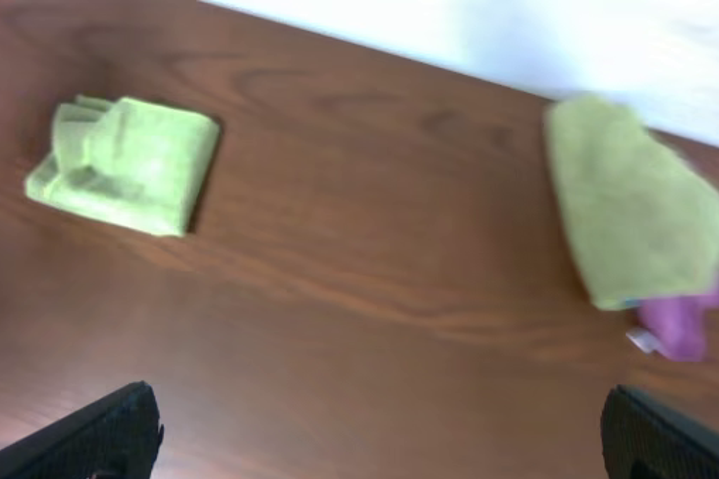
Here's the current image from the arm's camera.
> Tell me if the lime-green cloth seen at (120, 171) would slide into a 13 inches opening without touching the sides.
Yes.
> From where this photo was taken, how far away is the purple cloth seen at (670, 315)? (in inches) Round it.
20 inches.
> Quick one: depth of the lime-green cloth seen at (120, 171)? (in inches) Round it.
19 inches.
